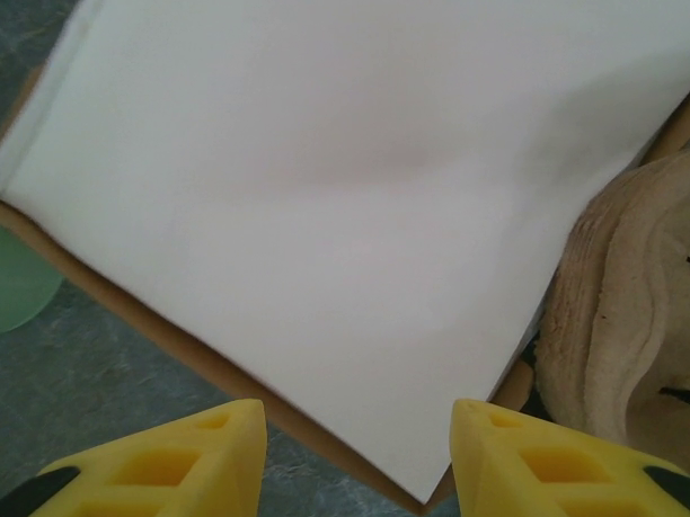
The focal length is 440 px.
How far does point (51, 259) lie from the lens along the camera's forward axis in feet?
0.546

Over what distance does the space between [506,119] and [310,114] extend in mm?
68

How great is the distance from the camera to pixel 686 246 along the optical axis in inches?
5.39

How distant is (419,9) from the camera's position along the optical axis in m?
0.151

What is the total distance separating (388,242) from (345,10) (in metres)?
0.084

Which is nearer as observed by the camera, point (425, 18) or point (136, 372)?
point (425, 18)

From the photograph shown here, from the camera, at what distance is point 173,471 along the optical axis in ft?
0.238

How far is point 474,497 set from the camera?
3.03 inches

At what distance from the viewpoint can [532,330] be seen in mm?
144

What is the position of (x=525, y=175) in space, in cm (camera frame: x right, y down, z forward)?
(6.1, -2.8, 14.6)

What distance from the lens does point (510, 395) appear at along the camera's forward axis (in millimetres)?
145

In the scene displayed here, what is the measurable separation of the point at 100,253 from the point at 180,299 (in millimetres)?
36

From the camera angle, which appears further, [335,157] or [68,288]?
[68,288]

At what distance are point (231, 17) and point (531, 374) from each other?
0.167 m

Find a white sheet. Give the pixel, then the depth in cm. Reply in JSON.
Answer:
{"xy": [352, 189], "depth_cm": 15.5}

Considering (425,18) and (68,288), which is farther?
(68,288)

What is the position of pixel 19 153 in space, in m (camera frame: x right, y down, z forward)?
(-0.126, -0.041, 0.172)

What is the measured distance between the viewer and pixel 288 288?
6.20 inches
